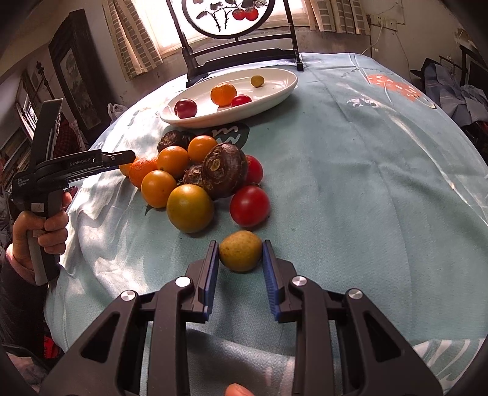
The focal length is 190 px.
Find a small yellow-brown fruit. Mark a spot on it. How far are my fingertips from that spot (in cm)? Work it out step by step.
Where the fingertips would meet: at (243, 250), depth ≈ 12.9 cm
Small yellow-brown fruit: at (240, 250), depth ≈ 11.2 cm
Ahead = object depth - fingertip depth = 11.2 - 12.9 = -1.7 cm
Right of the fingertips ≈ -0.2 cm
Down from the fingertips ≈ -0.5 cm
Total distance = √(ahead² + right² + down²) = √((-1.7)² + (-0.2)² + (-0.5)²) = 1.8 cm
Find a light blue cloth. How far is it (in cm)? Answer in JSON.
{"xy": [366, 182], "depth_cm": 13.9}
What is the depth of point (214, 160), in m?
0.143
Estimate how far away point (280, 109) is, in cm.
25.7
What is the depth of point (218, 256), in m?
0.114
